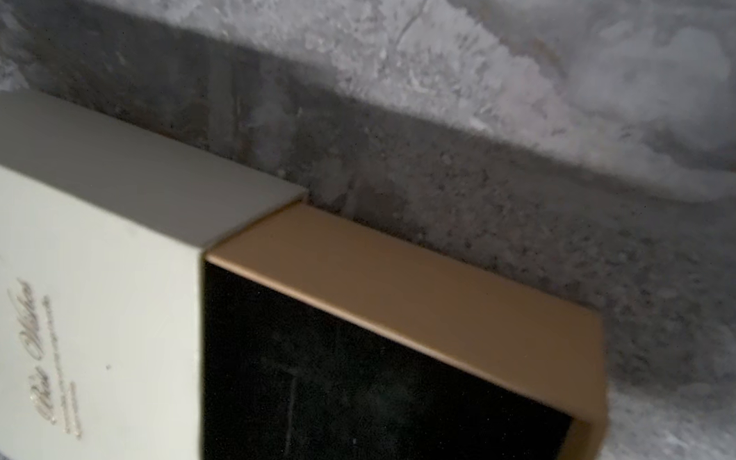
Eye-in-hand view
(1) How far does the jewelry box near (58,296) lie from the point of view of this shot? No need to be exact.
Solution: Close to 11 cm.
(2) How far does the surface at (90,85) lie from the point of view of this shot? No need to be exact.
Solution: Close to 13 cm.
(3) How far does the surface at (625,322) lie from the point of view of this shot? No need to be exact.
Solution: Close to 9 cm.
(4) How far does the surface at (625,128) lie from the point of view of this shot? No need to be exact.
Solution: Close to 8 cm.
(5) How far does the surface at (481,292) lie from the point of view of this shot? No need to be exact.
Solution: Close to 9 cm.
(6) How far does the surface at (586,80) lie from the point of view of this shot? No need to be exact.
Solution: Close to 8 cm.
